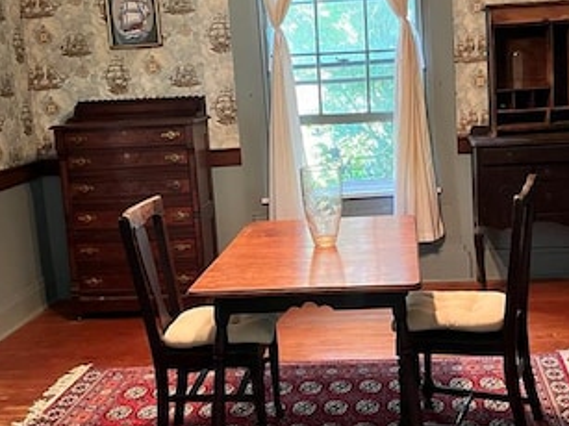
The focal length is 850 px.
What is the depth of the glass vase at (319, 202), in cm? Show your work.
Opposite edges: (309, 166), (321, 249)
Actual size ≈ 29.4 cm
Apparent size = √((321 - 309)² + (249 - 166)²) = 84 px
Distance from the camera = focal length · actual size / apparent size = 850 · 29.4 / 84 = 297.5 cm
